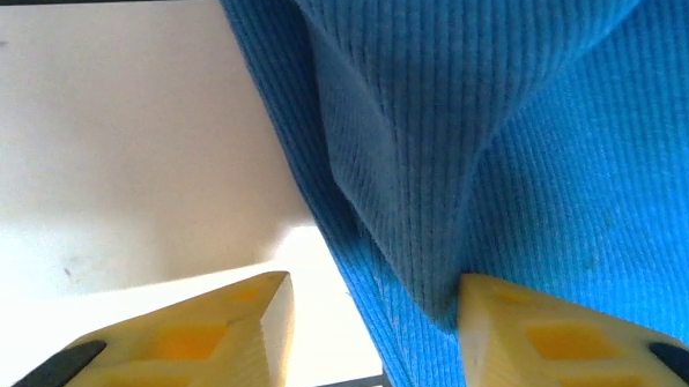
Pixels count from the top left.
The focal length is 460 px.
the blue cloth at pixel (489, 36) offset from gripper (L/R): 1.8 centimetres to the right
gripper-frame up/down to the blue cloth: 5.3 centimetres up
